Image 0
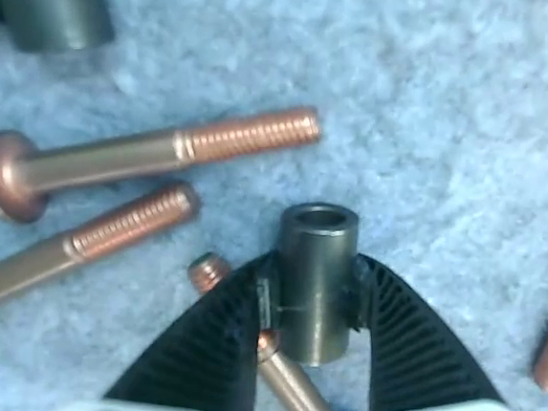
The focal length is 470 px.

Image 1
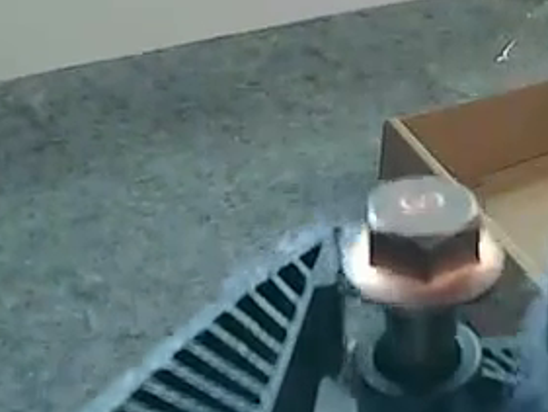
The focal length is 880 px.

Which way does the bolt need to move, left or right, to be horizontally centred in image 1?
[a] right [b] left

b

